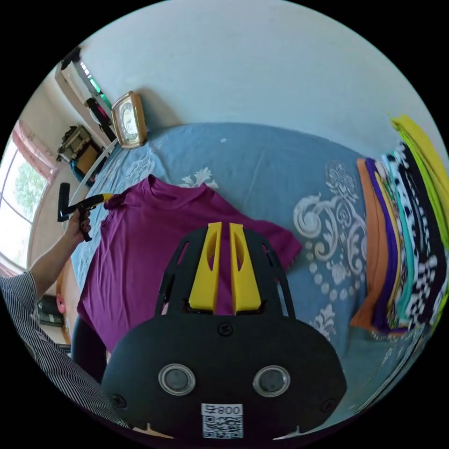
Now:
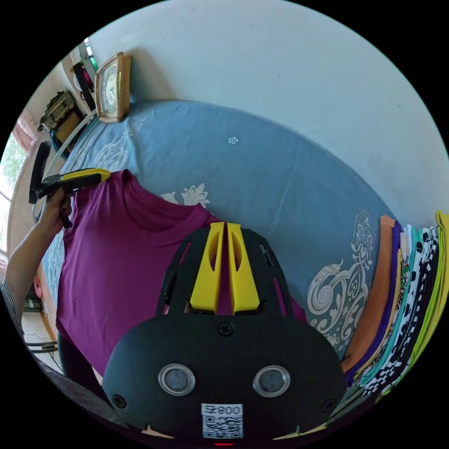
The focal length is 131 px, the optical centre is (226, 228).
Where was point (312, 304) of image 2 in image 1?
[300, 227]
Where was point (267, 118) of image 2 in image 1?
[246, 121]
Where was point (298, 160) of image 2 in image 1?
[269, 140]
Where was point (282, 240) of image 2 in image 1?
[262, 185]
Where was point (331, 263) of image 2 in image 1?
[309, 195]
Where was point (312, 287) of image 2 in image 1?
[295, 213]
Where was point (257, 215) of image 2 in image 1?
[242, 175]
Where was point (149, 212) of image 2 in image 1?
[174, 188]
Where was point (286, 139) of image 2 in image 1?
[259, 130]
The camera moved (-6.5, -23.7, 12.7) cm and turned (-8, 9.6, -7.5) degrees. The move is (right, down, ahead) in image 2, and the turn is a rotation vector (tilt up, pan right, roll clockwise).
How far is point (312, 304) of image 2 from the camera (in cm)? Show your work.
Match in image 1: (300, 227)
Lens distortion: too large to triangulate
Estimated depth ≈ 27.5 cm
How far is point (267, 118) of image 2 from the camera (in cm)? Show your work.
Match in image 1: (246, 121)
Lens distortion: too large to triangulate
Estimated depth ≈ 41.6 cm
